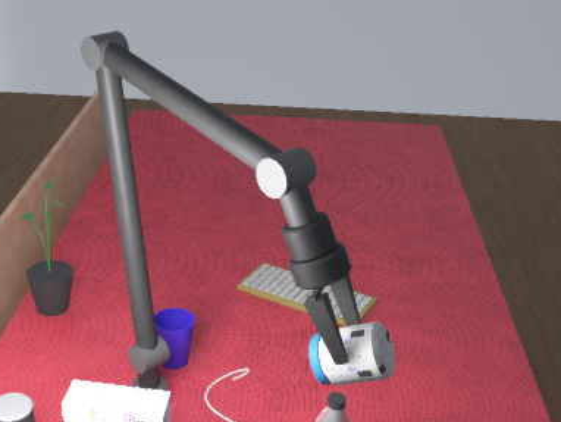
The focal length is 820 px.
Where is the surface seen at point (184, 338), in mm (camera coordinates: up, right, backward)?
(-256, -192, -1618)

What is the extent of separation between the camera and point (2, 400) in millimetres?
1363

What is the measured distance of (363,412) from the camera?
1580 millimetres

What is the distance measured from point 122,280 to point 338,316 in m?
0.524

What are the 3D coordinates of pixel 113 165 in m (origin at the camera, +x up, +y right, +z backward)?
(0.078, -0.285, -1.380)

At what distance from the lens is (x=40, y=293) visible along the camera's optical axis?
1752mm

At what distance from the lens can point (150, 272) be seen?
1.989m

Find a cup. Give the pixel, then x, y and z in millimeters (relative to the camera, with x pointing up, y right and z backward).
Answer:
[175, 338], at (-255, -208, -1608)

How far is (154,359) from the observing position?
1.501 metres

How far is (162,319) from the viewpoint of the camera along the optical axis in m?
1.665

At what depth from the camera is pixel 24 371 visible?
1610mm

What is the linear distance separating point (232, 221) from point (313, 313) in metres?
1.205

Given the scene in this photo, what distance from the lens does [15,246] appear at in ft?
6.697
